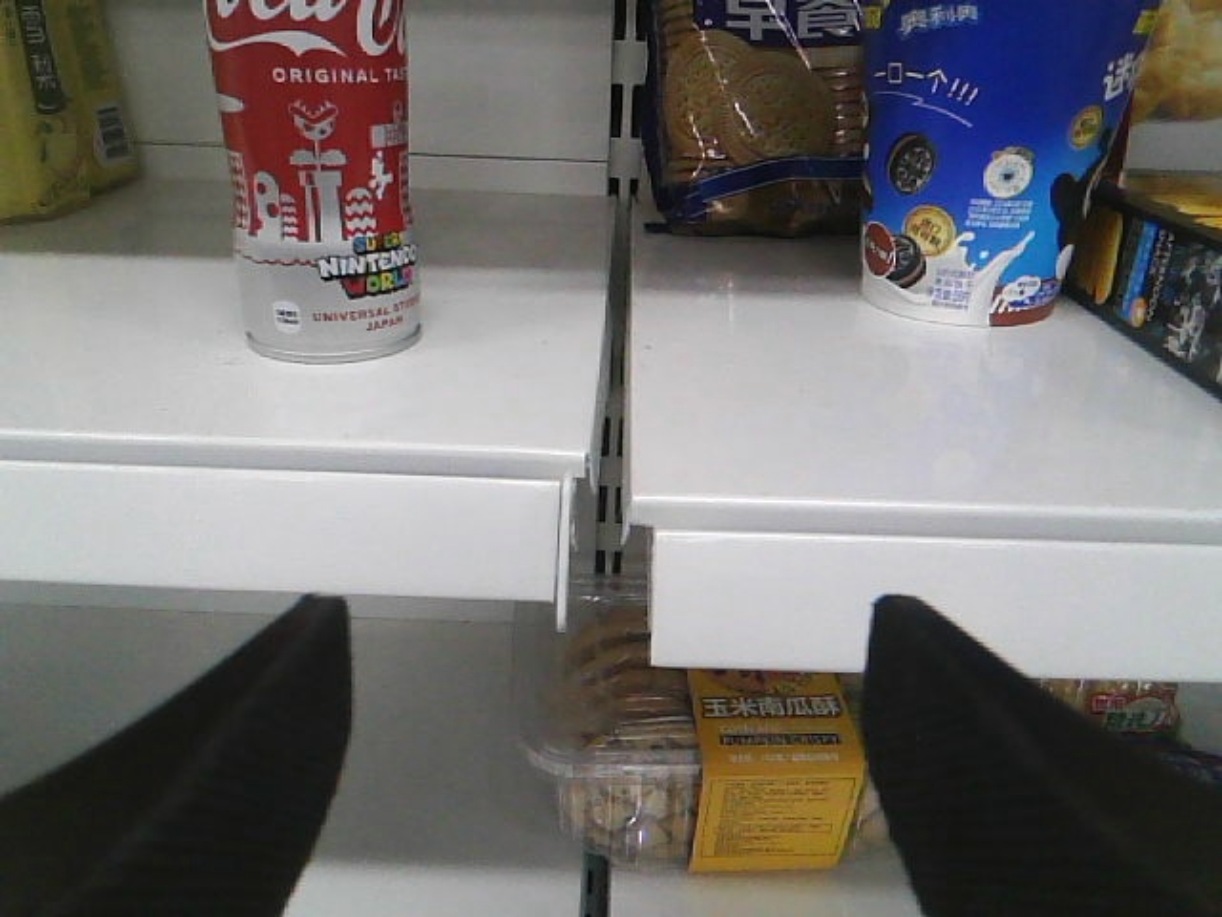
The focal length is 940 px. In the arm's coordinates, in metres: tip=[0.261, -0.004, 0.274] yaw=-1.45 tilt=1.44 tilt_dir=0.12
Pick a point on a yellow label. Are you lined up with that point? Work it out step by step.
Yellow label: at (783, 755)
Spot straight below the gripper: (605, 778)
Error right in the image ≈ 0.089 m
Error up in the image ≈ 0.208 m
Image right, in the arm's axes = (cos(yaw), sin(yaw)) = (cos(-1.45), sin(-1.45)) = (0.121, -0.993)
Image up, in the arm's axes = (-sin(yaw), cos(yaw)) = (0.993, 0.121)
Move = error right * image right + error up * image up = 0.089 * (0.121, -0.993) + 0.208 * (0.993, 0.121) = (0.217, -0.063) m
Goal = tip + move = (0.261, -0.004) + (0.217, -0.063) = (0.478, -0.067) m
Length of the move = sqrt(0.217^2 + (-0.063)^2) = 0.226 m
Lined up (within 0.02 m)? 0.226 >= 0.02, so no
